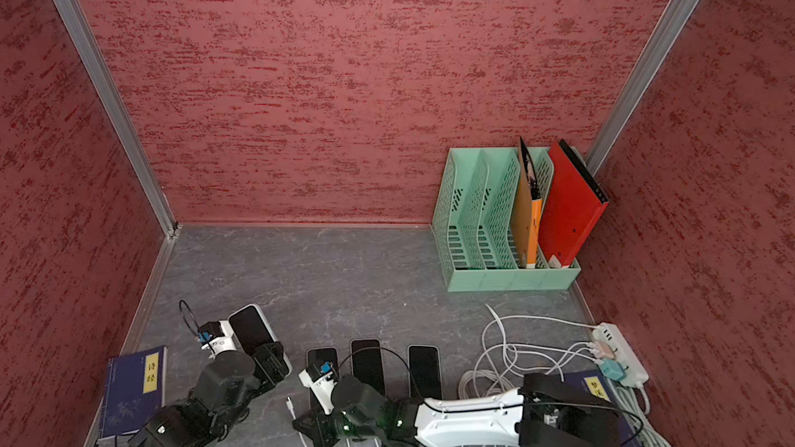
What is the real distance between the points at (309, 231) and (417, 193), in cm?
34.1
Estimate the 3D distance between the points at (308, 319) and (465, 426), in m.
0.556
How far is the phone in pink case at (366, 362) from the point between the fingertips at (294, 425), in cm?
22.0
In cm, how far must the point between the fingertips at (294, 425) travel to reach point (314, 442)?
9.3
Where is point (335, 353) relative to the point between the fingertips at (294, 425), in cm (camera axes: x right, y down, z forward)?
7.5, -10.2, 17.2
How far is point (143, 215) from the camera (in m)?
1.133
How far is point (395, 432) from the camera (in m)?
0.632
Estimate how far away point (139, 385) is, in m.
0.898
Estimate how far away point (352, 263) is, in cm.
114.5
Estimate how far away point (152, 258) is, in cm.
120.1
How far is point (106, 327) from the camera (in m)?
0.955
